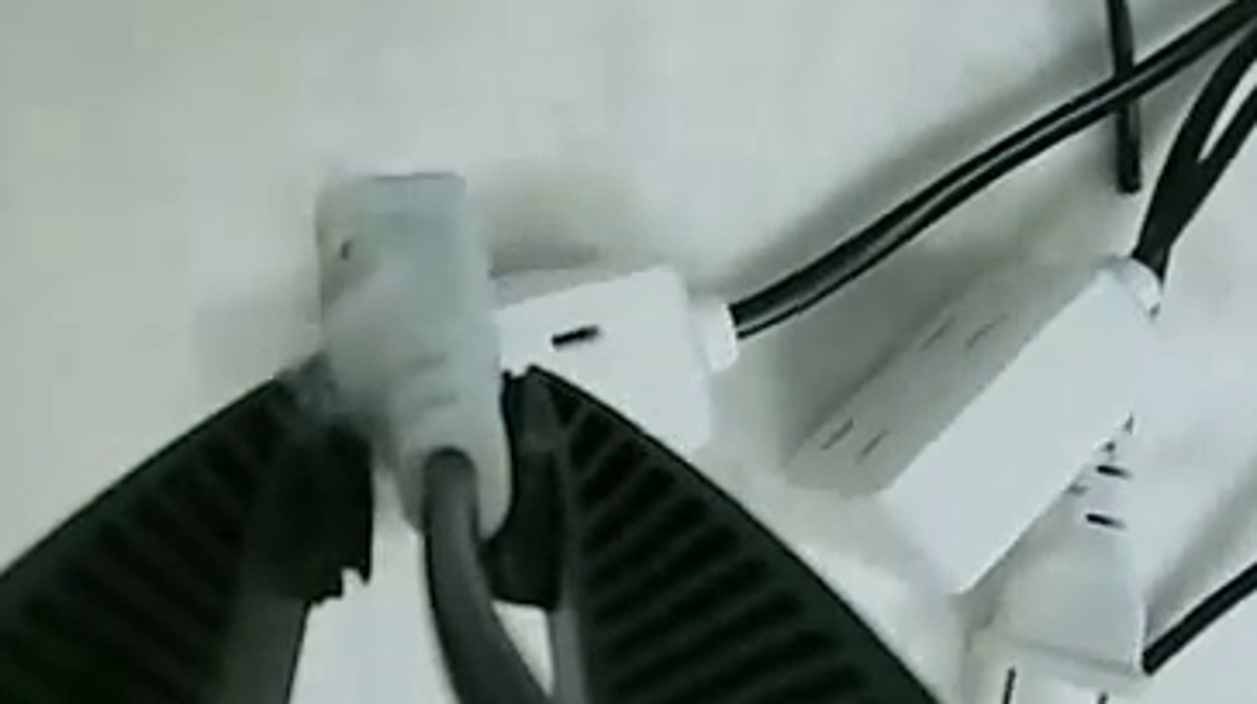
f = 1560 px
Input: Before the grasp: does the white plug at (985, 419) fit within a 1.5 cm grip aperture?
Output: No
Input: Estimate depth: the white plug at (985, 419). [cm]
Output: Relative to the camera, the white plug at (985, 419) sits at a depth of 21.6 cm.
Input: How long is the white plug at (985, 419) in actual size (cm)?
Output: The estimate for the length of the white plug at (985, 419) is 5.7 cm.
